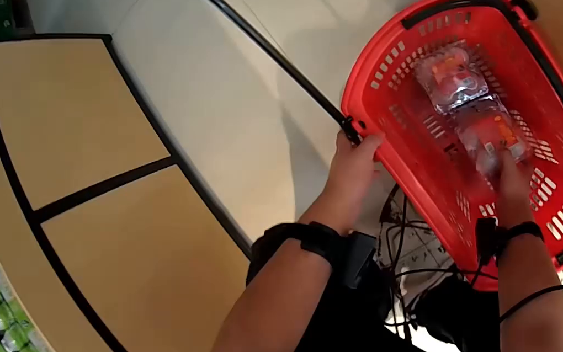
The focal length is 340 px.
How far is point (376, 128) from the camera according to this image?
0.494 metres

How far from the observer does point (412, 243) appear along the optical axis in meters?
0.833

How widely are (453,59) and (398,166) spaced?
263 mm

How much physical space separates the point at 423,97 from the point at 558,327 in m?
0.615

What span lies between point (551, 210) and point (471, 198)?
0.702 ft

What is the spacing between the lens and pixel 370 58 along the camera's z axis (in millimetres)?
462

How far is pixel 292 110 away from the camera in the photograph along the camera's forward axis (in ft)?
2.954

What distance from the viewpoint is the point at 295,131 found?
0.910 m

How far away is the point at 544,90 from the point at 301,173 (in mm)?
639

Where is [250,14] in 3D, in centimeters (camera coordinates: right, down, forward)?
(-10.1, -43.3, 84.1)

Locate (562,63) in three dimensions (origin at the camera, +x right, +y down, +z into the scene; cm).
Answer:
(38.2, -17.9, 34.1)

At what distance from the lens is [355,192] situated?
42.4cm

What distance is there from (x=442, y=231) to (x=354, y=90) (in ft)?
0.829

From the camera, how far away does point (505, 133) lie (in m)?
0.520

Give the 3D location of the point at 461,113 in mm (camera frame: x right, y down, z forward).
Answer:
(385, -146, 658)

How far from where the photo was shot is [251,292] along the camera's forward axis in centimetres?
36.9

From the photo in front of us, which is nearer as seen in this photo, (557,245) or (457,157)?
(557,245)

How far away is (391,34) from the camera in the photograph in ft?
1.458

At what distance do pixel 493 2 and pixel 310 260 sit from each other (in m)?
0.436
